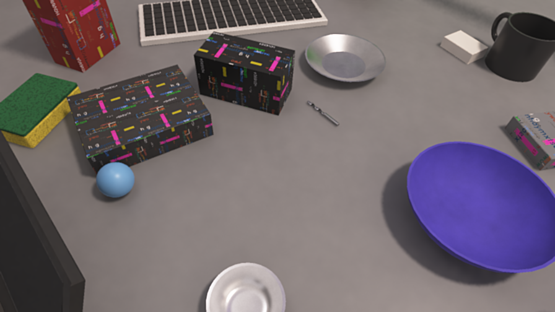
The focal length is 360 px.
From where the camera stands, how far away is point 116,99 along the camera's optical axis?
49.8 centimetres

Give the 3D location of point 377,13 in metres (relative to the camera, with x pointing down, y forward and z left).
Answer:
(-0.303, 0.763, -0.213)

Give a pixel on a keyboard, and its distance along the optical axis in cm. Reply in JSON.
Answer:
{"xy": [223, 18], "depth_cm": 69.1}

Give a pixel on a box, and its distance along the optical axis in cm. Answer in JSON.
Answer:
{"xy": [139, 117], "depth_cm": 47.7}

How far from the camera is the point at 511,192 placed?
0.458 meters

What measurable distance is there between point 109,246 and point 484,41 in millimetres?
750

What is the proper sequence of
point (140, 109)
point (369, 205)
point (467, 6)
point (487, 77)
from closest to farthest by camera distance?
point (369, 205), point (140, 109), point (487, 77), point (467, 6)

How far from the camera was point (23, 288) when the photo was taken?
0.971ft

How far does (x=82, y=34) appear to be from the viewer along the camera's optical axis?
0.569m

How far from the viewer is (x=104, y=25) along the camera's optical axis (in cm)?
60.6

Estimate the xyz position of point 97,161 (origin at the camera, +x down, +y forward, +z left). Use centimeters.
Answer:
(0.7, 44.4, 22.3)

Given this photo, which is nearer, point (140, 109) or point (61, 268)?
point (61, 268)

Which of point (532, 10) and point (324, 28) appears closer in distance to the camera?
point (324, 28)

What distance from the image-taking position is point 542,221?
42.2 cm

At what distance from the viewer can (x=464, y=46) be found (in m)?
0.658

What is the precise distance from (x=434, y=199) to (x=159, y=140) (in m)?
0.365

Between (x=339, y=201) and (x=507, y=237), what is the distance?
0.665ft

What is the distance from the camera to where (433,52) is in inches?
26.73

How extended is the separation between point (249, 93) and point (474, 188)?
0.336m
